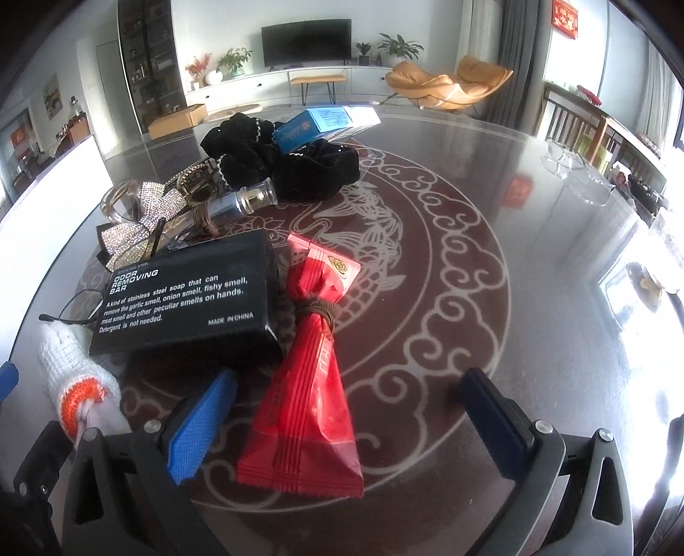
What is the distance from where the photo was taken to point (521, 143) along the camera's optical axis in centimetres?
35.0

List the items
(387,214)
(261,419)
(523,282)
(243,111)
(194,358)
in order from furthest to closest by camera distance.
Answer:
(243,111) → (387,214) → (523,282) → (194,358) → (261,419)

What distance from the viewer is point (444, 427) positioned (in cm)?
11.1

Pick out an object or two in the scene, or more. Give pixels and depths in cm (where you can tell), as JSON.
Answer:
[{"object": "blue carton", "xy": [316, 124], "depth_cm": 17.1}, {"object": "orange cuff", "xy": [72, 402]}, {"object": "round dark table", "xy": [492, 300], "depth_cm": 15.4}, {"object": "small glass bottle", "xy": [240, 201]}, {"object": "red wrapped packet", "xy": [308, 394], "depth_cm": 8.1}]

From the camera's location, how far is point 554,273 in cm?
16.8

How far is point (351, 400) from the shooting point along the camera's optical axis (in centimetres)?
12.0

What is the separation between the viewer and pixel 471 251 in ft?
0.59

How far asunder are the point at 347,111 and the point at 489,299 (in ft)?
0.65

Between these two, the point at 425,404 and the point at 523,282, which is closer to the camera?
the point at 425,404

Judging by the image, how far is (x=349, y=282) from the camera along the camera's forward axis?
0.14 metres

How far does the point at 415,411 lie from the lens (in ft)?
0.38

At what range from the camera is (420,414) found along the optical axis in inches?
4.55

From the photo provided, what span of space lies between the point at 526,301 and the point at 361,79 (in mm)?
2648

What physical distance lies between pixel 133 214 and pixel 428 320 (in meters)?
0.23

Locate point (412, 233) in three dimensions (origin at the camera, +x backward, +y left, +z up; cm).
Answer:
(-18.9, -5.0, 4.5)

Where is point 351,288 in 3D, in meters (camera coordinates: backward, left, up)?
(-0.159, -0.004, 0.003)

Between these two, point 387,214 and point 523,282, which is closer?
point 523,282

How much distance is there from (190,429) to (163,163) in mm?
420
